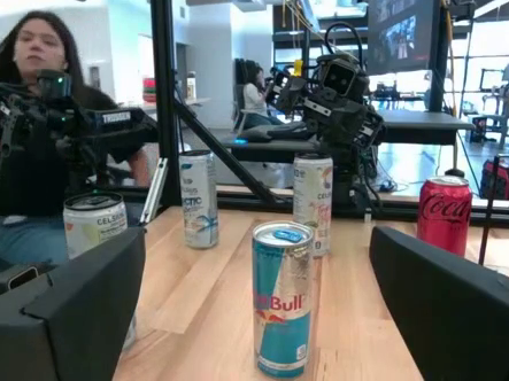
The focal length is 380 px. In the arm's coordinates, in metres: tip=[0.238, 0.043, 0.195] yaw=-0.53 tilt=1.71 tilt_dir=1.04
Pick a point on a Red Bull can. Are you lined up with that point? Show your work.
Red Bull can: at (282, 298)
Where the gripper would land if lowered vertically: below the image
Error right in the image ≈ 0.035 m
Error up in the image ≈ 0.181 m
Image right, in the arm's axes = (cos(yaw), sin(yaw)) = (cos(-0.53), sin(-0.53)) = (0.863, -0.506)
Image up, in the arm's axes = (-sin(yaw), cos(yaw)) = (0.506, 0.863)
Move = error right × image right + error up × image up = 0.035 × (0.863, -0.506) + 0.181 × (0.506, 0.863) = (0.122, 0.138) m
Goal = tip + move = (0.238, 0.043) + (0.122, 0.138) = (0.360, 0.181) m
Length of the move = √(0.122² + 0.138²) = 0.184 m
Lined up (within 0.02 m)? 0.184 ≥ 0.02, so no
